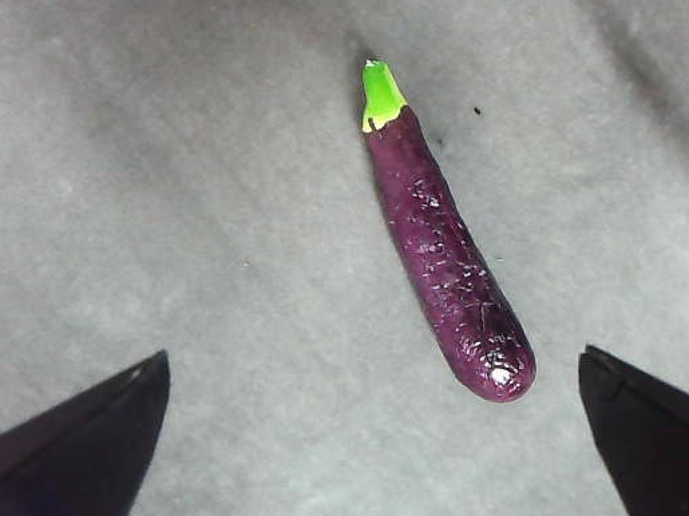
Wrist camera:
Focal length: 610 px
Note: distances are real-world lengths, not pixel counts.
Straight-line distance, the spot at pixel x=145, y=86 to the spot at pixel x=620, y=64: 241 millimeters.
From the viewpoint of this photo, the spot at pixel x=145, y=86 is 307 millimeters away.
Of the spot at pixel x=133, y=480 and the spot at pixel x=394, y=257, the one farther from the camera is the spot at pixel x=394, y=257.
